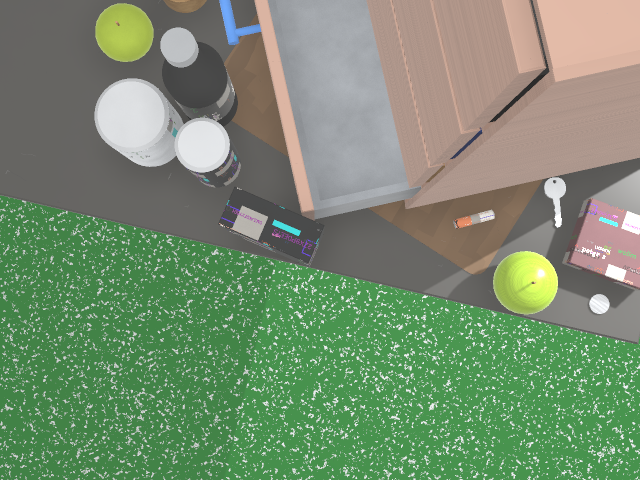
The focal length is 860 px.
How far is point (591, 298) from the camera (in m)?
0.949
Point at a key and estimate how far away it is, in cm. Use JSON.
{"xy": [555, 196], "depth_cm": 95.3}
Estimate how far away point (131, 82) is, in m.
0.850
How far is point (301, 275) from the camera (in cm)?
187.4
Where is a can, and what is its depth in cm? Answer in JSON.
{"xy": [208, 152], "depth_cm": 82.2}
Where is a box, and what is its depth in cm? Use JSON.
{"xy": [272, 226], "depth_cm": 79.5}
